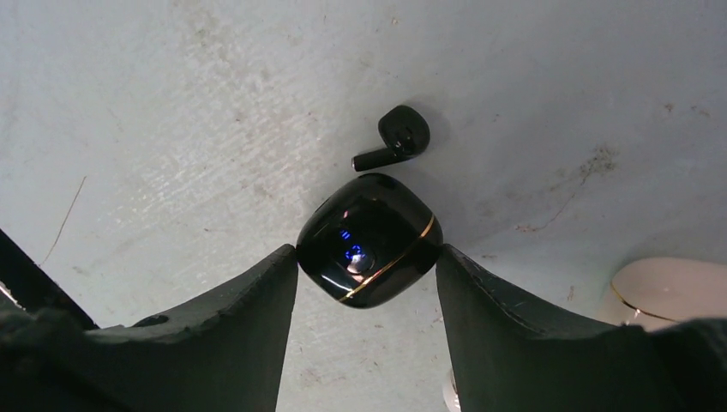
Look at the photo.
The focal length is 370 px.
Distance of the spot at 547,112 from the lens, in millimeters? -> 120
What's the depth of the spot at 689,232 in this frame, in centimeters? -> 12.9
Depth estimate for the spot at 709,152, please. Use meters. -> 0.117
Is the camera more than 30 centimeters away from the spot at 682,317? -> no
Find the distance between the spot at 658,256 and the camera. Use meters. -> 0.135
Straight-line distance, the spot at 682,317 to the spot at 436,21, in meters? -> 0.124
